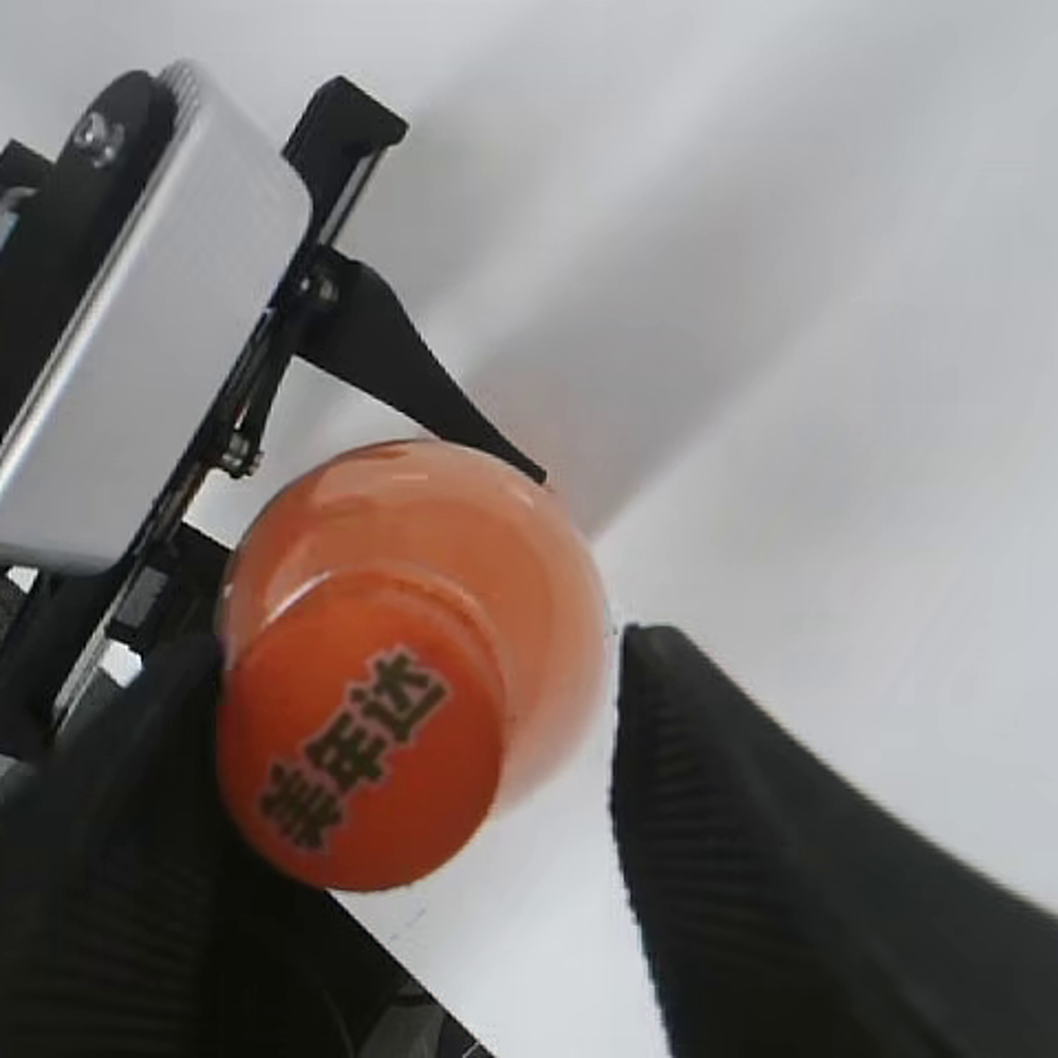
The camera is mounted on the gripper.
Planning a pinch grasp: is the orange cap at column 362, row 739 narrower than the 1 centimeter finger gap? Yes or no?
no
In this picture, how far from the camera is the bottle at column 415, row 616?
11.0 centimeters
